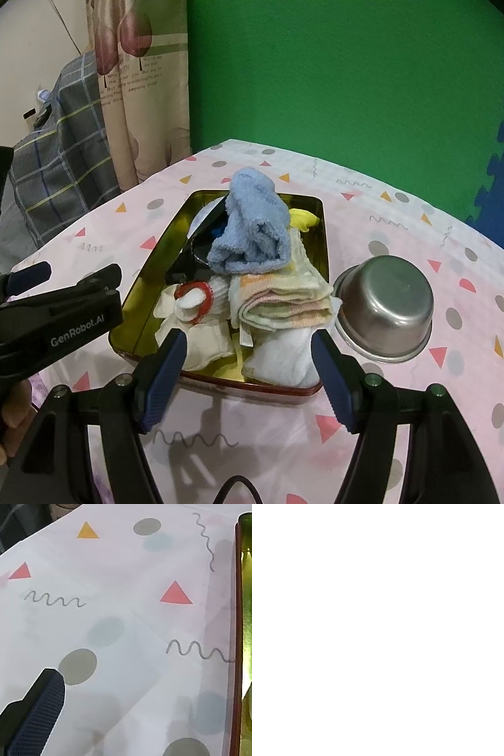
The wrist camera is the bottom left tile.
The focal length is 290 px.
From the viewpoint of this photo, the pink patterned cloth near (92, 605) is 26cm away.
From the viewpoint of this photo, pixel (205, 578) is 26cm away.
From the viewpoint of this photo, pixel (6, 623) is 26cm away.
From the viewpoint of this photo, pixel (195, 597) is 25cm away.
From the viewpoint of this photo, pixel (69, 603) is 27cm away.
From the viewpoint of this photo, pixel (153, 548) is 29cm away.
